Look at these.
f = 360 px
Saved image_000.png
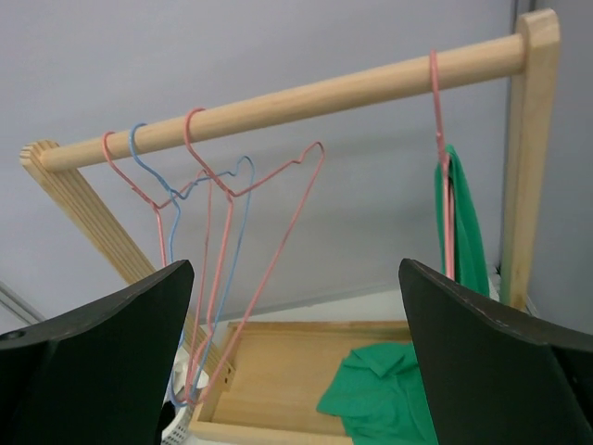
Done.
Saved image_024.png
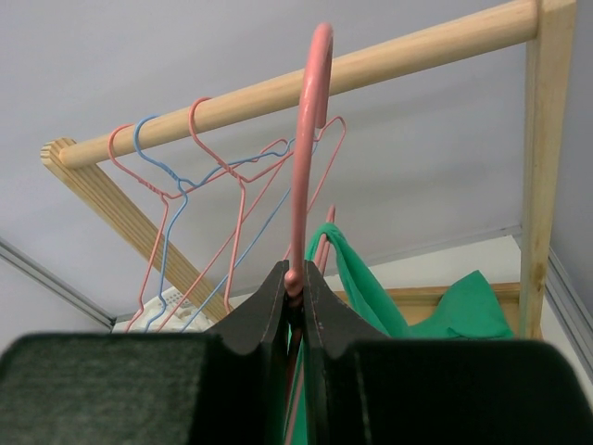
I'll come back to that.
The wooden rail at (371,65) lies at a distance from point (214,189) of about 21.4 inches.
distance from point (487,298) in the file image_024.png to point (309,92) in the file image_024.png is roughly 26.4 inches
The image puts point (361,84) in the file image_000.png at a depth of 11.5 inches.
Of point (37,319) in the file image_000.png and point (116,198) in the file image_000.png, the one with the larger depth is point (37,319) in the file image_000.png.
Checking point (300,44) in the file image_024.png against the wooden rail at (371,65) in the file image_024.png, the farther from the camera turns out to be point (300,44) in the file image_024.png.
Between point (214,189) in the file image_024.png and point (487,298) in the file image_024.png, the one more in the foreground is point (487,298) in the file image_024.png.
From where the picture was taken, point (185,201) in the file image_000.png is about 29.2 inches away.
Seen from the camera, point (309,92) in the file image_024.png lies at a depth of 4.0 inches.
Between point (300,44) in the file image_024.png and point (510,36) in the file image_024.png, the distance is 14.7 inches.
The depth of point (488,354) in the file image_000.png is 3.2 inches.
